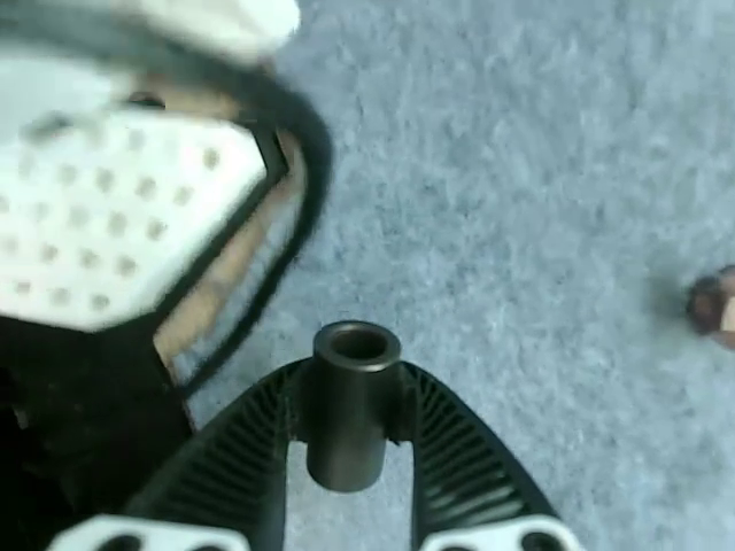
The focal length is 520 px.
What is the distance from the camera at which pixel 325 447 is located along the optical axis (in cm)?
11.4

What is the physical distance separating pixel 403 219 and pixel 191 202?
5.0 centimetres

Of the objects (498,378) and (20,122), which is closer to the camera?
(20,122)

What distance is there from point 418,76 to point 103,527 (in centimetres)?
10.9

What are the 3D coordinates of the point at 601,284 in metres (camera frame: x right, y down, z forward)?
(0.054, 0.002, 0.128)

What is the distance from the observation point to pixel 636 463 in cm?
13.4

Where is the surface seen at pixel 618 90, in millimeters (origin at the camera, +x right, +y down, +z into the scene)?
(56, -44, 122)

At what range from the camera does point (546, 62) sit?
0.402 feet

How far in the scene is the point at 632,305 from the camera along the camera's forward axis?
12.9cm

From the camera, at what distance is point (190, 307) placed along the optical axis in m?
0.136

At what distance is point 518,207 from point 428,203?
0.022 meters

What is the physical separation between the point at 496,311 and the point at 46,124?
109mm

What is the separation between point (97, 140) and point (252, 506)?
83 millimetres

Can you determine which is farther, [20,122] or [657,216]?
[657,216]

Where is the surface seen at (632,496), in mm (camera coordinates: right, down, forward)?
(65, 57, 135)

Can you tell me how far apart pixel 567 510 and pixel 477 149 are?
9.6 centimetres

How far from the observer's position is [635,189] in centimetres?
12.5

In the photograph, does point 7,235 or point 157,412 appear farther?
point 157,412

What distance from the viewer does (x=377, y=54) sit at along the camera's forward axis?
12.4cm

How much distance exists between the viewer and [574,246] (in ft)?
0.418

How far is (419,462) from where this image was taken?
9.1 centimetres
